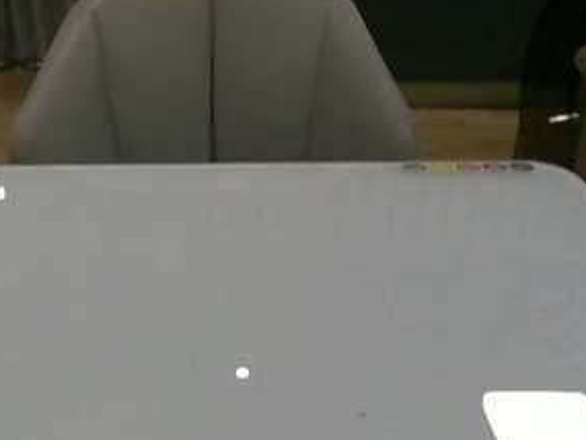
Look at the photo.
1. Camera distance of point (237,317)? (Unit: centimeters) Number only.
61.9
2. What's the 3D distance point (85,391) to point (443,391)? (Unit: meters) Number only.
0.236
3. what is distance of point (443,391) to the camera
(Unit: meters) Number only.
0.554
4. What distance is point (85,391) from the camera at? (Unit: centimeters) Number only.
52.1
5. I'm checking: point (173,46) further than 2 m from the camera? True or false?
False.
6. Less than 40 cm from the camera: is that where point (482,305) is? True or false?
False.
